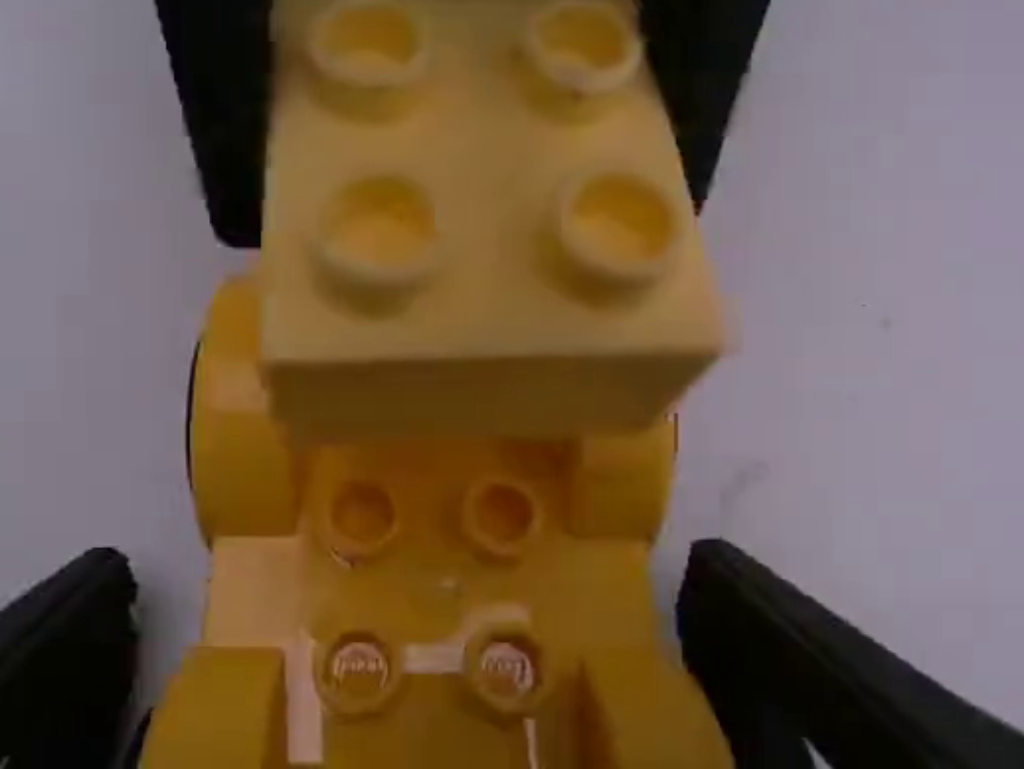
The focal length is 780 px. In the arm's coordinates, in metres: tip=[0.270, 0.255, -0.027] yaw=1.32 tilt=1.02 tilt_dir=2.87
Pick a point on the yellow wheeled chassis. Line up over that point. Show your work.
Yellow wheeled chassis: at (431, 582)
Spot straight below the gripper: (411, 587)
Gap right in the picture ≈ 0.002 m
Gap up in the picture ≈ -0.003 m
Picture right, in the arm's axes = (cos(yaw), sin(yaw)) = (cos(1.32), sin(1.32)) = (0.248, 0.969)
Picture up, in the arm's axes = (-sin(yaw), cos(yaw)) = (-0.969, 0.248)
Move = gap right × picture right + gap up × picture up = 0.002 × (0.248, 0.969) + (-0.003) × (-0.969, 0.248) = (0.003, 0.001) m
Goal = tip + move = (0.270, 0.255) + (0.003, 0.001) = (0.273, 0.256) m
Length of the move = √(0.003² + 0.001²) = 0.003 m
Lined up before the move (within 0.02 m)? 0.003 < 0.02, so yes
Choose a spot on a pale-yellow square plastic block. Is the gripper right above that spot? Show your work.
Pale-yellow square plastic block: at (485, 297)
Spot straight below the gripper: (411, 587)
Gap right in the picture ≈ 0.003 m
Gap up in the picture ≈ 0.007 m
Picture right, in the arm's axes = (cos(yaw), sin(yaw)) = (cos(1.32), sin(1.32)) = (0.248, 0.969)
Picture up, in the arm's axes = (-sin(yaw), cos(yaw)) = (-0.969, 0.248)
Move = gap right × picture right + gap up × picture up = 0.003 × (0.248, 0.969) + 0.007 × (-0.969, 0.248) = (-0.006, 0.005) m
Goal = tip + move = (0.270, 0.255) + (-0.006, 0.005) = (0.264, 0.260) m
Length of the move = √((-0.006)² + 0.005²) = 0.008 m
Lined up (within 0.02 m)? 0.008 < 0.02, so yes
